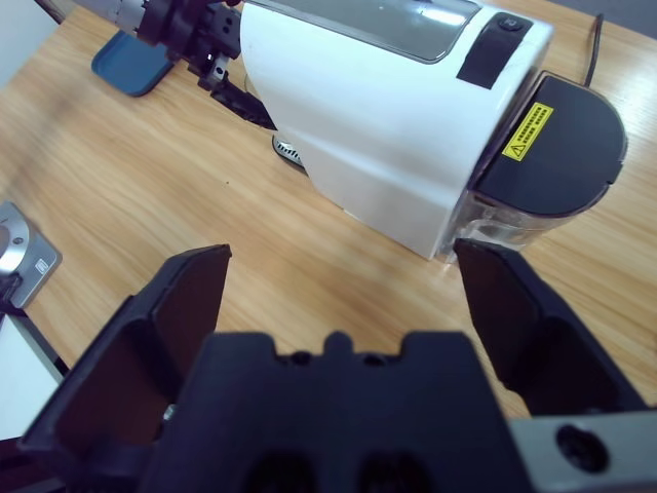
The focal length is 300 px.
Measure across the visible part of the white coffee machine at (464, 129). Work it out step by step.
Actual span ≈ 26.0 cm
Edges: (277, 129), (623, 129)
Apparent span = 623 − 277 = 346 px
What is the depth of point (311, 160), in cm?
31.1
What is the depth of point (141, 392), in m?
0.073
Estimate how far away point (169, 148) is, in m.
0.472
